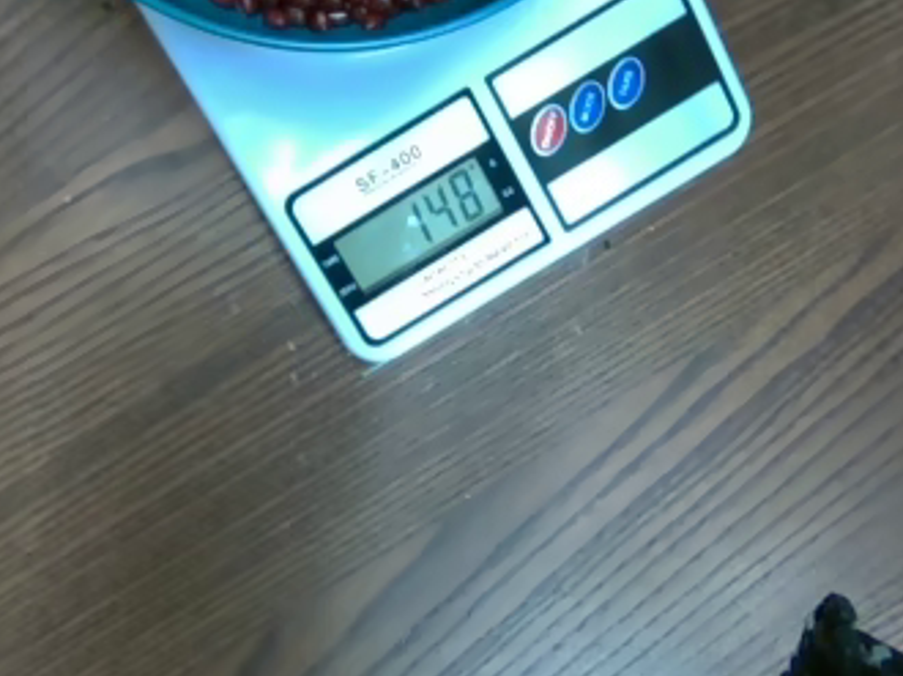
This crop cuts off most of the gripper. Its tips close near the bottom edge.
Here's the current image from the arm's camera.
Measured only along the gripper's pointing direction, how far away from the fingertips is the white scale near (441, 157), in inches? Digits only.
8.2

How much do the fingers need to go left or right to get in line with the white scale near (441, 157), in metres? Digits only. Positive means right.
0.019

